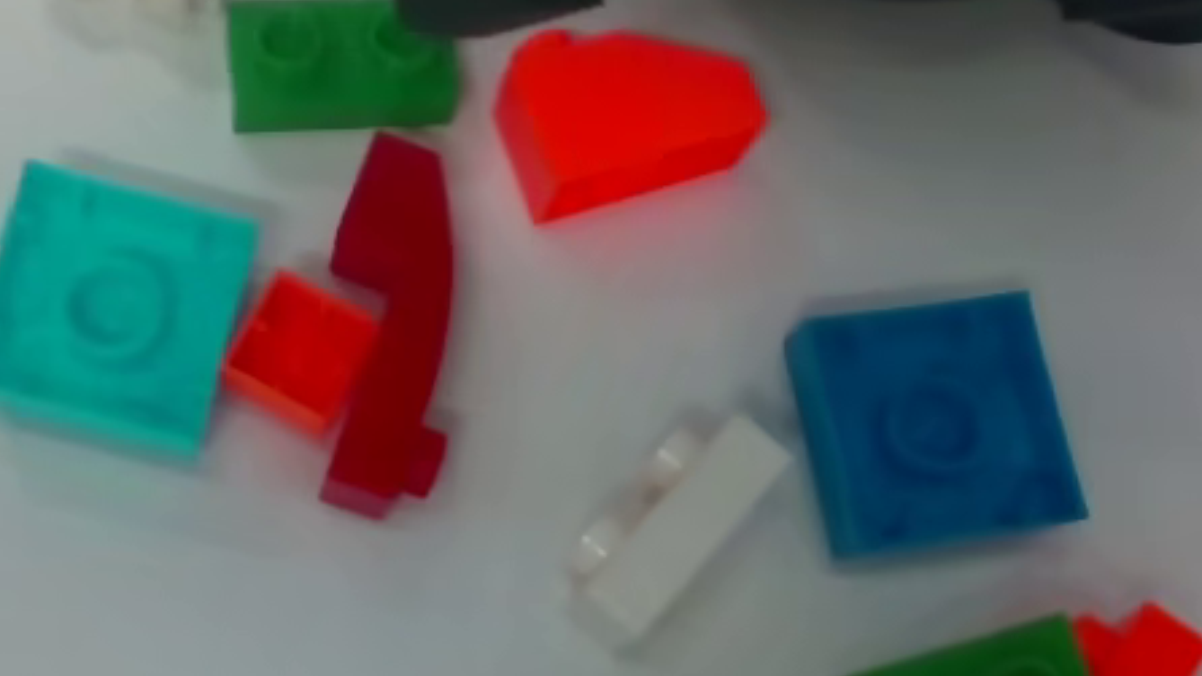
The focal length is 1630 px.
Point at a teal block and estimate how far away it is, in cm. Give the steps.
Location: (114, 294)
Endpoints: (75, 430), (139, 191)
Size in the image = √((139 − 75)² + (430 − 191)²) = 247 px
Actual size ≈ 3.3 cm
Distance = focal length × actual size / size in the image = 1630 × 3.3 / 247 = 21.8 cm
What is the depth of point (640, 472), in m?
0.217
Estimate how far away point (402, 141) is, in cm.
21.5
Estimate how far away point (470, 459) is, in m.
0.216
